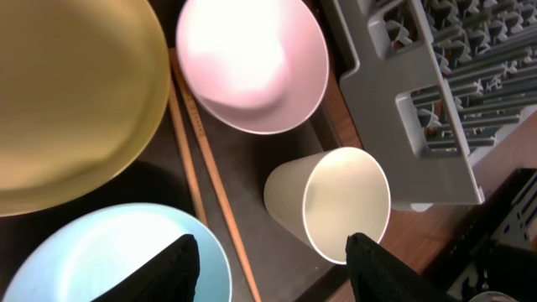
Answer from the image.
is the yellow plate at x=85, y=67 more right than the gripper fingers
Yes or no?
no
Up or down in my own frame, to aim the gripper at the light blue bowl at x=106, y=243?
down
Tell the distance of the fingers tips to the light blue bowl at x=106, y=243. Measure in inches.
5.9in
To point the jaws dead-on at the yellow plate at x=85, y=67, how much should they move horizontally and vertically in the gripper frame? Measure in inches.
left by 5.1in, up by 1.6in
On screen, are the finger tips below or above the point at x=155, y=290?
above
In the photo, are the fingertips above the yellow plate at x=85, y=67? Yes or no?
no
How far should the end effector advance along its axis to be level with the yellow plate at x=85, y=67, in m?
0.125m
